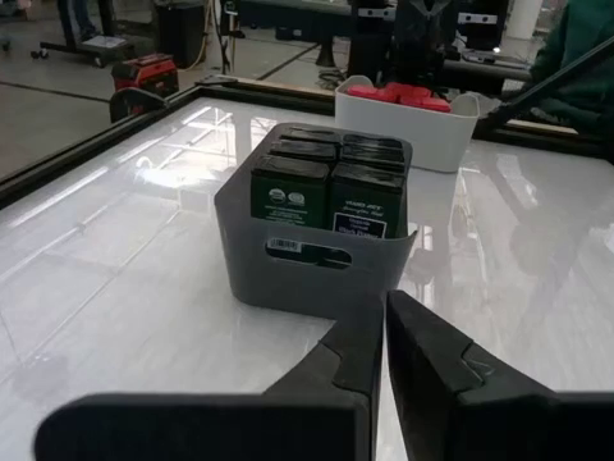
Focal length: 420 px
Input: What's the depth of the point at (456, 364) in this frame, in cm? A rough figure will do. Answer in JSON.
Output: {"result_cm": 6}
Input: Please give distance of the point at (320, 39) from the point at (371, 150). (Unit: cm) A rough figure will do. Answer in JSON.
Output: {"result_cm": 83}
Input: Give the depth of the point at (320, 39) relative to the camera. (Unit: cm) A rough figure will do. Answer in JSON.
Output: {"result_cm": 109}
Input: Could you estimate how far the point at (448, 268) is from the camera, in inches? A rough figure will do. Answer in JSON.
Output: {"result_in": 15}
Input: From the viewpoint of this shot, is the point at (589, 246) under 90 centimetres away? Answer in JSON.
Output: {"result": true}
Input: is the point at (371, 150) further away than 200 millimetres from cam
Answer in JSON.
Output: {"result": true}
